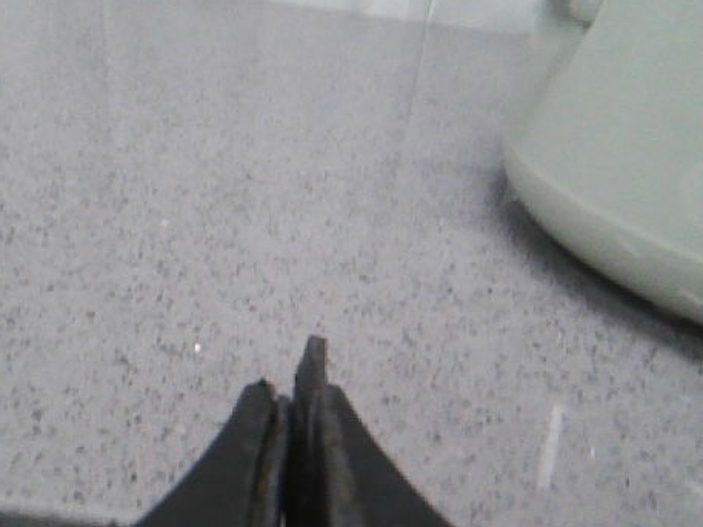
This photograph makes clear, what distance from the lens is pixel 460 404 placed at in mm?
232

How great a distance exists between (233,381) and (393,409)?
0.05 metres

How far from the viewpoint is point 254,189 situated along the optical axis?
0.35 m

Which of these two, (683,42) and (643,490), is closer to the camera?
(643,490)

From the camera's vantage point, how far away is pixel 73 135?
38.0 centimetres

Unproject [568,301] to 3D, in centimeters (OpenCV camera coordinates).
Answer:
(8.4, 1.5, 30.0)

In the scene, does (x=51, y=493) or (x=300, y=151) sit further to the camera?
(x=300, y=151)

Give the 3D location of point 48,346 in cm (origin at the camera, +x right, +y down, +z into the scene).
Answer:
(-9.3, 2.5, 22.6)

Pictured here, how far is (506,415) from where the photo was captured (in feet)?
0.76

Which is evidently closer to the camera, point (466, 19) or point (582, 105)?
point (582, 105)

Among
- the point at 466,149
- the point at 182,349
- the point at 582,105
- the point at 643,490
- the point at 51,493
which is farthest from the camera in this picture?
the point at 466,149

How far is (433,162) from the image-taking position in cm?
41.9

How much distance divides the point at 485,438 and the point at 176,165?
0.21m

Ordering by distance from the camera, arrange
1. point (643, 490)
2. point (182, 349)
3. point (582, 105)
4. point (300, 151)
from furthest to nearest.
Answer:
point (300, 151), point (582, 105), point (182, 349), point (643, 490)

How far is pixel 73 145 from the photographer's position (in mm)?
368

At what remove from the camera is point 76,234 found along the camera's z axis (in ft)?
0.95

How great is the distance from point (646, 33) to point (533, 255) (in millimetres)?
104

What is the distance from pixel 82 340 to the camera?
0.761 feet

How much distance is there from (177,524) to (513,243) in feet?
0.92

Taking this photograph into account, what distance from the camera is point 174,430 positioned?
203mm

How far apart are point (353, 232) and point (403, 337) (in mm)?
79

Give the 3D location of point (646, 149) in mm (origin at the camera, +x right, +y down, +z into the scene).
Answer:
(100, -39, 266)
